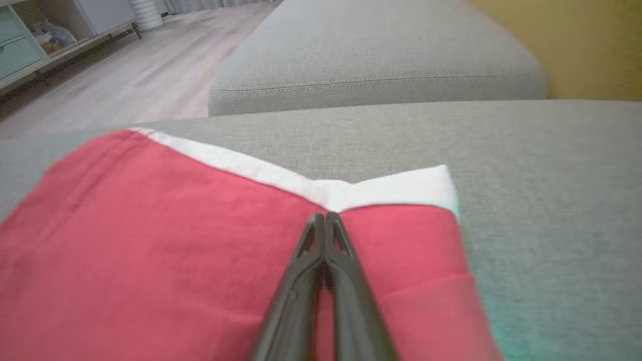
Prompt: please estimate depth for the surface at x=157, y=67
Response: 158.0 cm

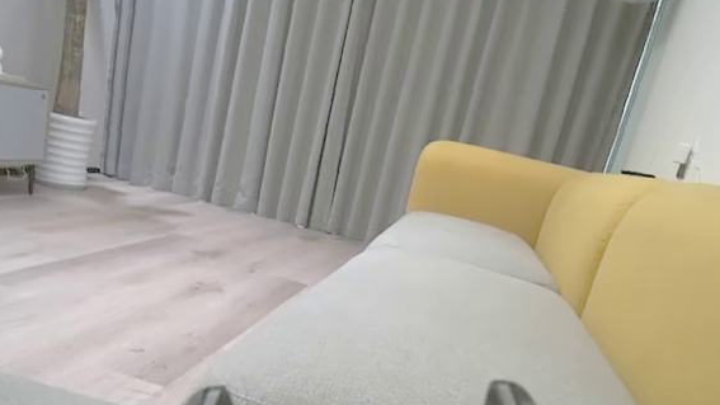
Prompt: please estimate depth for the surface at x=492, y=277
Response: 145.6 cm

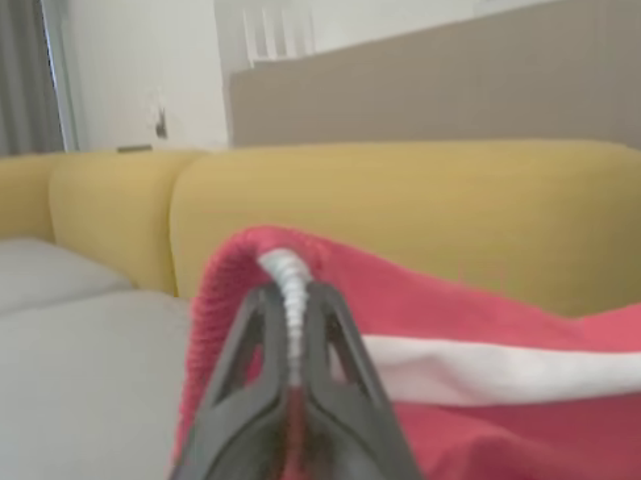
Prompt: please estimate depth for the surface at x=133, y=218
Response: 175.5 cm

